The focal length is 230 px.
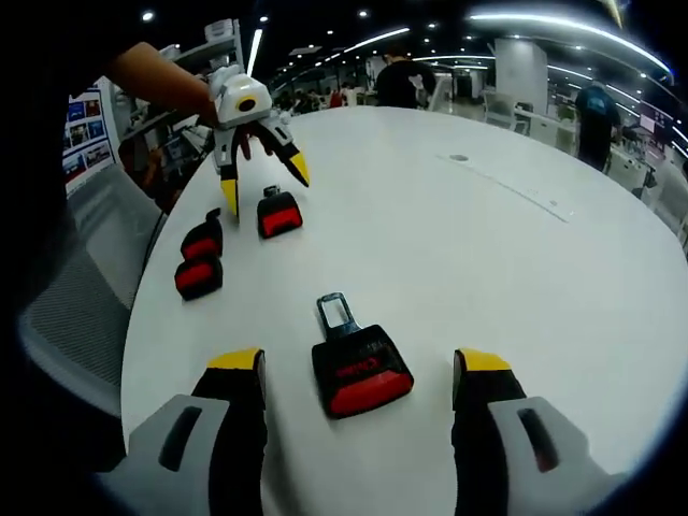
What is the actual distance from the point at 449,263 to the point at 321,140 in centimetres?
55.2

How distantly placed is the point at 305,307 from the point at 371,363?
0.291 feet

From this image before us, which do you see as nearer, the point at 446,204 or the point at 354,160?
the point at 446,204

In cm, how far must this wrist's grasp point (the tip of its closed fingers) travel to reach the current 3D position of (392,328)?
4.6

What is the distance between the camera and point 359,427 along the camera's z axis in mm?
109

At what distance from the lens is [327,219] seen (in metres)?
0.285

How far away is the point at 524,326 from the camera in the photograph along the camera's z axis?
0.461 ft

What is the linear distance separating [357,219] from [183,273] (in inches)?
8.21

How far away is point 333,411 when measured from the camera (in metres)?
0.102

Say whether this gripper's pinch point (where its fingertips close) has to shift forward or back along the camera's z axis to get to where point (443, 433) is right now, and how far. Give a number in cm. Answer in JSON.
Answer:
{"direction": "back", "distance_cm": 2.9}

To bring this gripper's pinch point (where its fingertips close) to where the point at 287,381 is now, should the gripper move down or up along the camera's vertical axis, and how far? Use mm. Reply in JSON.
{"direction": "down", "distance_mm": 24}

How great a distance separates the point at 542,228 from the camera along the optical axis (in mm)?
221

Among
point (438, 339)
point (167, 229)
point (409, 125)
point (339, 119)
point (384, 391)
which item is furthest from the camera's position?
point (339, 119)

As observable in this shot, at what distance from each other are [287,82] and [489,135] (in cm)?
611.4

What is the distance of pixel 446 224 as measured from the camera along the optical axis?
25.1 cm

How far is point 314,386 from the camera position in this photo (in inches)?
5.21

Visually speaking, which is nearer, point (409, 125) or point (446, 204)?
point (446, 204)

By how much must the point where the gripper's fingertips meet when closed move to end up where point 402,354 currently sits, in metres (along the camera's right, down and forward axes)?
(0.032, 0.006, 0.019)

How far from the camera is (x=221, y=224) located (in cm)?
31.6

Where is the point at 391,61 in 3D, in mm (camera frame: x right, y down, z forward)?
(279, -1324, 1112)

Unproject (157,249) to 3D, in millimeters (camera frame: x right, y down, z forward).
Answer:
(-340, -11, 293)

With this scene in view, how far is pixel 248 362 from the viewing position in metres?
0.087

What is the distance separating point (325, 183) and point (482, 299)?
0.296 metres

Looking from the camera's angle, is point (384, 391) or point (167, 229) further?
point (167, 229)

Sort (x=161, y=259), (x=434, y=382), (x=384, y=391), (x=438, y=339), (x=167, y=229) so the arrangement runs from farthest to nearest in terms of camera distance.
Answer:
(x=167, y=229) > (x=161, y=259) > (x=438, y=339) > (x=434, y=382) > (x=384, y=391)

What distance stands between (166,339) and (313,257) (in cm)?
18.3

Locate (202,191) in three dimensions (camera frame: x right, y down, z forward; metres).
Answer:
(-0.361, -0.156, 0.454)
